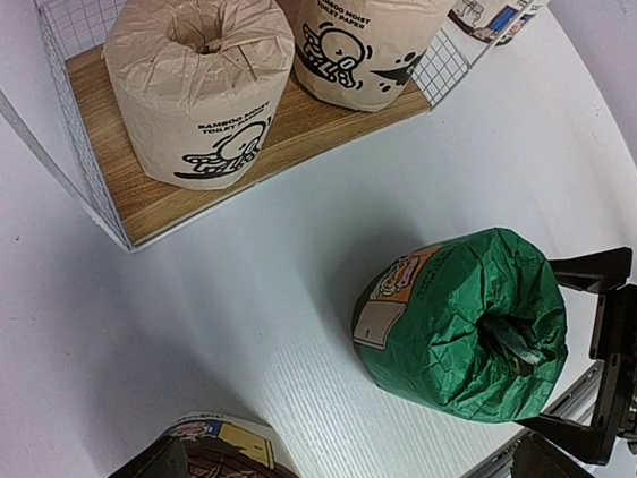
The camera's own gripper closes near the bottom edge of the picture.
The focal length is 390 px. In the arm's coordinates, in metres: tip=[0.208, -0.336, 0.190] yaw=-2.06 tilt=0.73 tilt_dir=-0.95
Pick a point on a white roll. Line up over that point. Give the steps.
White roll: at (197, 67)
Spot straight below the gripper: (256, 385)
Offset right in the image: about -0.055 m
Offset up in the image: about 0.157 m
Image right, in the arm's axes = (cos(yaw), sin(yaw)) = (cos(-2.06), sin(-2.06)) = (-0.470, -0.883)
Image up, in the arm's axes = (-sin(yaw), cos(yaw)) = (0.883, -0.470)
Move = offset right * image right + offset up * image up = -0.055 * (-0.470, -0.883) + 0.157 * (0.883, -0.470) = (0.164, -0.025) m
Goal = tip + move = (0.208, -0.336) + (0.164, -0.025) = (0.372, -0.361) m
Distance to move = sqrt(0.164^2 + (-0.025)^2) = 0.166 m
Lined up already (within 0.02 m)? 0.166 >= 0.02, so no
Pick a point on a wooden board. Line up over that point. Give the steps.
Wooden board: at (308, 127)
Spot straight below the gripper: (256, 385)
Offset right in the image: about 0.030 m
Offset up in the image: about 0.202 m
Image right, in the arm's axes = (cos(yaw), sin(yaw)) = (cos(-2.06), sin(-2.06)) = (-0.470, -0.883)
Image up, in the arm's axes = (-sin(yaw), cos(yaw)) = (0.883, -0.470)
Move = offset right * image right + offset up * image up = 0.030 * (-0.470, -0.883) + 0.202 * (0.883, -0.470) = (0.164, -0.121) m
Goal = tip + move = (0.208, -0.336) + (0.164, -0.121) = (0.372, -0.457) m
Distance to move = sqrt(0.164^2 + (-0.121)^2) = 0.204 m
Lined up already (within 0.02 m)? 0.204 >= 0.02, so no
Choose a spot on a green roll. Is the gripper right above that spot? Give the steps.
Green roll: at (459, 327)
Spot straight below the gripper: (256, 385)
Offset right in the image: about 0.084 m
Offset up in the image: about 0.039 m
Image right, in the arm's axes = (cos(yaw), sin(yaw)) = (cos(-2.06), sin(-2.06)) = (-0.470, -0.883)
Image up, in the arm's axes = (-sin(yaw), cos(yaw)) = (0.883, -0.470)
Move = offset right * image right + offset up * image up = 0.084 * (-0.470, -0.883) + 0.039 * (0.883, -0.470) = (-0.005, -0.093) m
Goal = tip + move = (0.208, -0.336) + (-0.005, -0.093) = (0.203, -0.429) m
Distance to move = sqrt((-0.005)^2 + (-0.093)^2) = 0.093 m
Lined up (within 0.02 m)? 0.093 >= 0.02, so no
